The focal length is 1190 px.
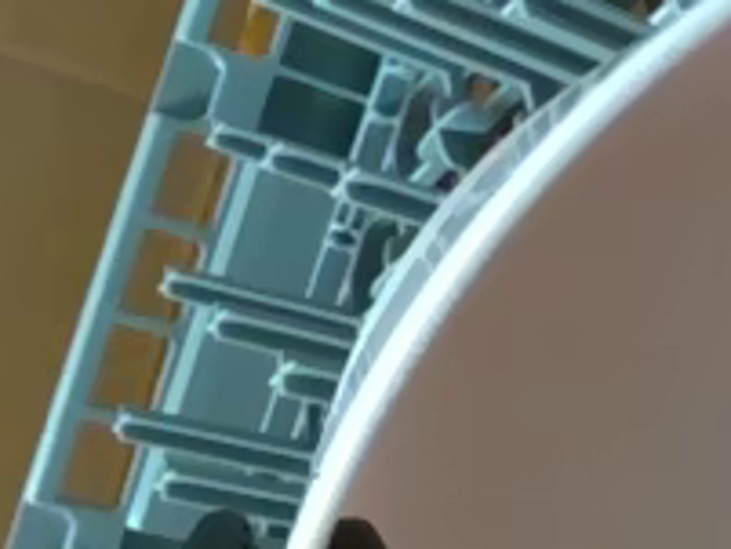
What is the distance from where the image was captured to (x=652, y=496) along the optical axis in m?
0.13

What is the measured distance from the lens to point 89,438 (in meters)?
0.47

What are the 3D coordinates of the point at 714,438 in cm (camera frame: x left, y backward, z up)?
(-3.6, -12.6, -1.6)

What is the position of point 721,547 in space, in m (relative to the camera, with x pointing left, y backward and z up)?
(-0.037, -0.130, -0.028)

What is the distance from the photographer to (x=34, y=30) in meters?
0.60

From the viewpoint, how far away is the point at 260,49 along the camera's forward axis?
0.47 m

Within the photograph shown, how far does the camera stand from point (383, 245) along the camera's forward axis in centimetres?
45.3

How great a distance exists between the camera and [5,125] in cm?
60.4

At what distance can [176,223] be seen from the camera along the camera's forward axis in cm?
46.0

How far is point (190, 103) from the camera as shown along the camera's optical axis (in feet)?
1.50

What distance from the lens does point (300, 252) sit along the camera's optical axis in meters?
0.47

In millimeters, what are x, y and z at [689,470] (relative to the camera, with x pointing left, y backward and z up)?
(-33, -126, -20)
